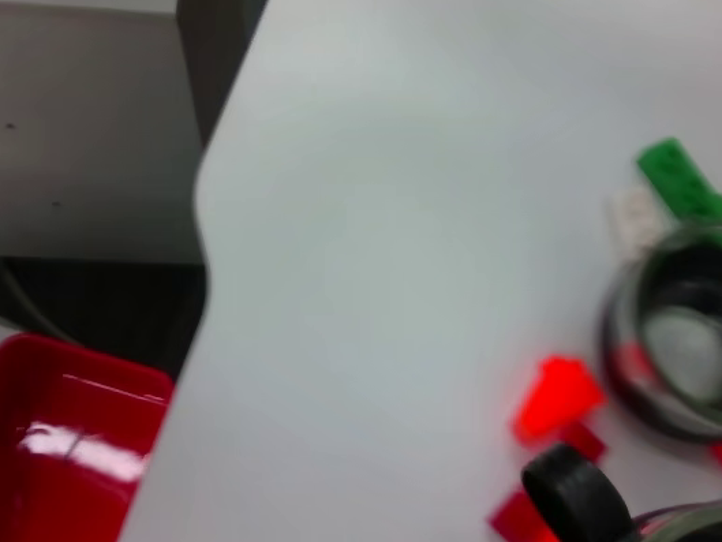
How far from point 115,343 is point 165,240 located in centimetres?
17.0

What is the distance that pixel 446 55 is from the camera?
359 mm

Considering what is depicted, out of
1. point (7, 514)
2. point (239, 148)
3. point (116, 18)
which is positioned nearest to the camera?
point (239, 148)

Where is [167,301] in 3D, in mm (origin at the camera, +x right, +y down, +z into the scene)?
(-260, 40, 1110)

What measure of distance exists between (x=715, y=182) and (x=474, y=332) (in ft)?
0.40

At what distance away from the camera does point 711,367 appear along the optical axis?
31.9cm

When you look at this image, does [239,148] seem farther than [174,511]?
Yes

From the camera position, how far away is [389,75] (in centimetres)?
35.4

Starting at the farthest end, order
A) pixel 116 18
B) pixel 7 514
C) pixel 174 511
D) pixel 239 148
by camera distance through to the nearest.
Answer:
pixel 7 514 > pixel 116 18 > pixel 239 148 > pixel 174 511

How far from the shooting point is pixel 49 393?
0.79 metres

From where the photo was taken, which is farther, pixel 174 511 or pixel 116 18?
pixel 116 18

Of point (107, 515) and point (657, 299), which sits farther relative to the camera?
point (107, 515)

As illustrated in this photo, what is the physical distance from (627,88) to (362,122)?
115 mm

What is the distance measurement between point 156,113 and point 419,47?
444 millimetres

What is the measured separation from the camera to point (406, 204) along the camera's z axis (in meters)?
0.34

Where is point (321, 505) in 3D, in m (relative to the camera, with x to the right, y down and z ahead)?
(-0.014, 0.084, 0.298)

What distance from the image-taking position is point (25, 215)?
963mm

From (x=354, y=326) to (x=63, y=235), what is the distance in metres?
0.79

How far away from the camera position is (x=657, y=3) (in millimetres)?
372

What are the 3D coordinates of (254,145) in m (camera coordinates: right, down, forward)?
(-0.044, -0.052, 0.341)

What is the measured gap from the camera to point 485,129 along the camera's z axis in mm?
348

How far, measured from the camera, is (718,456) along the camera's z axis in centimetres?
30.7

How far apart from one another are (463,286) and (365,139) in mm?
74
